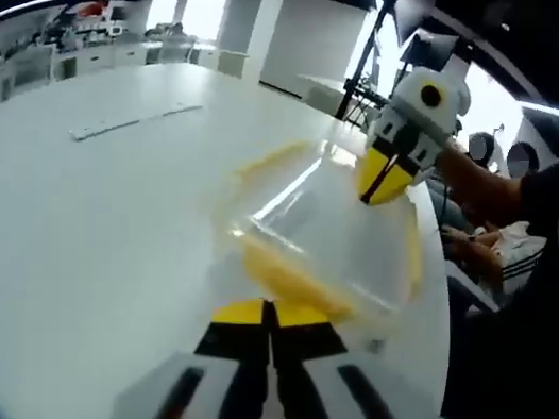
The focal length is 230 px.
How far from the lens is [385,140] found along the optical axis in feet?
0.623

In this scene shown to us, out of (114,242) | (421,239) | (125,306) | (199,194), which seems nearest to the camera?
(125,306)

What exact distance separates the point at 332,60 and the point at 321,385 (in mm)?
5084

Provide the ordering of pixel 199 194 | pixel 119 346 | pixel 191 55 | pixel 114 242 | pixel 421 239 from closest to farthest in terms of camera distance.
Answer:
pixel 119 346 → pixel 114 242 → pixel 199 194 → pixel 421 239 → pixel 191 55

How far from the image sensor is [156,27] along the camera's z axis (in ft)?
11.564

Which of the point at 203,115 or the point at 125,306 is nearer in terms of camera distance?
the point at 125,306

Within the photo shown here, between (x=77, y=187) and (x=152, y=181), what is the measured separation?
98 mm

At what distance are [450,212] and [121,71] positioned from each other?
168.1 cm

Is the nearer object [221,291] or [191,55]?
[221,291]

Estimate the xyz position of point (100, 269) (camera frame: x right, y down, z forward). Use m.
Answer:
(-0.143, 0.051, 0.133)

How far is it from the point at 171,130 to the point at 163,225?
0.710 feet

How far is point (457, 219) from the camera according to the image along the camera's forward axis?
3.121 feet

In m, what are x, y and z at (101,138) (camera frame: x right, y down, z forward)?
(-0.275, -0.106, 0.252)

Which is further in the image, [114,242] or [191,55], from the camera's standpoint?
[191,55]

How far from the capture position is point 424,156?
187mm

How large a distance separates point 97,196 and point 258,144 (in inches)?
10.82

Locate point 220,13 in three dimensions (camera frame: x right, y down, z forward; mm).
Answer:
(-1231, -4246, 3332)

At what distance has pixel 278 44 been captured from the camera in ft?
13.193

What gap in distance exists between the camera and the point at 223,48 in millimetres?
3633

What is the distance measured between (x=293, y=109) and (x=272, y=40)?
485.0cm

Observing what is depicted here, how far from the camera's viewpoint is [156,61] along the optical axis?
180.8cm

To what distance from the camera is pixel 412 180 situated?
6.74 inches

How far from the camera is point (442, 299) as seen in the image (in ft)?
0.739
